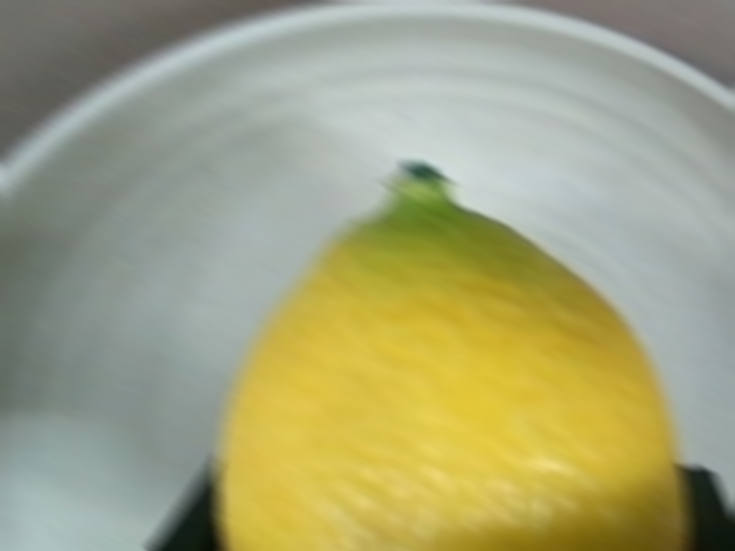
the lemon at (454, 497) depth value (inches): 4.6
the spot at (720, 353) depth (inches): 7.8
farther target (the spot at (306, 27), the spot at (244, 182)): spot at (244, 182)
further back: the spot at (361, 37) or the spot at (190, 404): spot at (190, 404)
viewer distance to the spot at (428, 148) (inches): 7.4
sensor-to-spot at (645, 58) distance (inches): 6.5
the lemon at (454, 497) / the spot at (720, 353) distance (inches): 4.0
